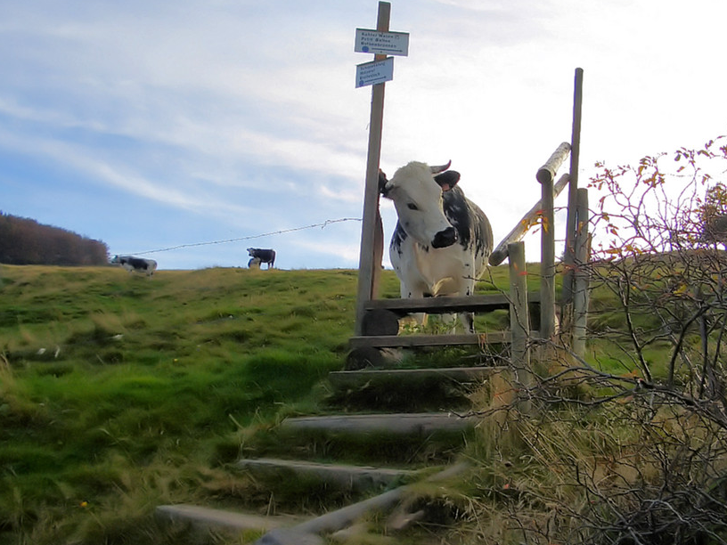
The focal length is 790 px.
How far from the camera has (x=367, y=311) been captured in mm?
7508

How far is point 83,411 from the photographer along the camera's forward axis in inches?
289

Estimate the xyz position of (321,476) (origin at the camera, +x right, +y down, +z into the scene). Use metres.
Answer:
(-0.27, 1.31, 5.07)

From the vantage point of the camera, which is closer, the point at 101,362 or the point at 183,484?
the point at 183,484

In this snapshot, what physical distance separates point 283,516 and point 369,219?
12.2 ft

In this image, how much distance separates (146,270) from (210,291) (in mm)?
6195

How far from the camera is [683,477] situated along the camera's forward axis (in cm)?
281

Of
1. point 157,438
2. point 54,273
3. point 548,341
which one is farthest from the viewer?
point 54,273

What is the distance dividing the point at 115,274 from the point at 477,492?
55.2 ft

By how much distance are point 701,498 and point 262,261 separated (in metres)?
25.8

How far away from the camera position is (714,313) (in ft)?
8.89

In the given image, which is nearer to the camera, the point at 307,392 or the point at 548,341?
the point at 548,341

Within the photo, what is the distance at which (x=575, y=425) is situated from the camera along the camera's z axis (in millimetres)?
3933

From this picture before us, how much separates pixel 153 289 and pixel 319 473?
1276 centimetres

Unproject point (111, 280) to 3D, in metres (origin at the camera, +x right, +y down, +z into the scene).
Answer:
(-5.77, 0.18, 18.47)

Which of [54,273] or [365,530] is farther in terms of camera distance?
[54,273]

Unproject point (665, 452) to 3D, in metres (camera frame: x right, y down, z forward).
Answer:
(1.08, 0.65, 2.79)

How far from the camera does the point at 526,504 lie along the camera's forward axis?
3.85 meters

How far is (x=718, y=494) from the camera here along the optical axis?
9.04 ft

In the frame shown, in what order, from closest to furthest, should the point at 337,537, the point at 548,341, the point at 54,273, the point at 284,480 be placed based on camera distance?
the point at 548,341, the point at 337,537, the point at 284,480, the point at 54,273

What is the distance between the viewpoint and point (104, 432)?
6.84 metres

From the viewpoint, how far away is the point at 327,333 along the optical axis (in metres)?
10.2

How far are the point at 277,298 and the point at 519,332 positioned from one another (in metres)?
8.84
